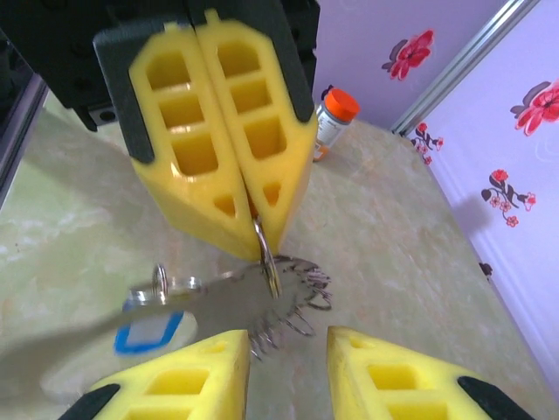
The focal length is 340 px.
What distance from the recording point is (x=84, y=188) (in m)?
0.338

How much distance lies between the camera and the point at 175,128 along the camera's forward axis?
9.5cm

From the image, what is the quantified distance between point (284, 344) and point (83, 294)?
0.625 feet

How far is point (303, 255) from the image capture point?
0.426 metres

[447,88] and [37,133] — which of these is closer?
[37,133]

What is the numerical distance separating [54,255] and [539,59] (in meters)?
0.819

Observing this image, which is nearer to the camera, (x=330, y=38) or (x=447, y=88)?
(x=330, y=38)

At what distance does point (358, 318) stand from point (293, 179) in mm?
358

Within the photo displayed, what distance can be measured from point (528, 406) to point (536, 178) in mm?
368

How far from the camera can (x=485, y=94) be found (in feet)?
2.327

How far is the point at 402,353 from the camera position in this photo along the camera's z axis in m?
0.074

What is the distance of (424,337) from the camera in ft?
1.454

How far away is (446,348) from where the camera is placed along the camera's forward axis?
1.482 feet

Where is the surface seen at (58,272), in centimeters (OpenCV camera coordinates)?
(-18.7, 5.2, 28.2)

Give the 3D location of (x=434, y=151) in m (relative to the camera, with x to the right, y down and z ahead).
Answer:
(0.359, -0.138, 0.796)

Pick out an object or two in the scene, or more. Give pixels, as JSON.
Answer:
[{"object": "small blue-headed key", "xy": [144, 334]}]

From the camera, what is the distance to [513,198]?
62.3cm
